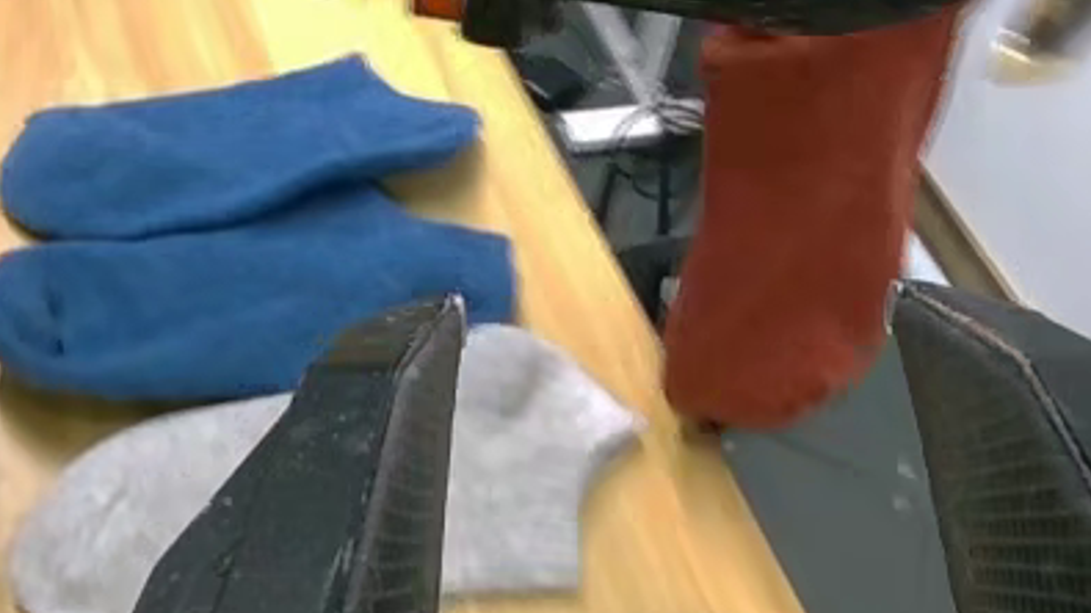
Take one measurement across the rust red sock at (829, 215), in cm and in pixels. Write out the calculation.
Actual size ≈ 6.8 cm
Edges: (703, 199), (909, 226)
Size in the image = √((909 - 703)² + (226 - 199)²) = 208 px
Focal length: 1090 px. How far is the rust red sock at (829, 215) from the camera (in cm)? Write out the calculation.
Depth = focal length × actual size / size in the image = 1090 × 6.8 / 208 = 35.6 cm
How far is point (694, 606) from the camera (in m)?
0.342
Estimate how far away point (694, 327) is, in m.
0.377
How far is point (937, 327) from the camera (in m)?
0.092
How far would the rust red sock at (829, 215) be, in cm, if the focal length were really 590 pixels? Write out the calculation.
Depth = focal length × actual size / size in the image = 590 × 6.8 / 208 = 19.3 cm
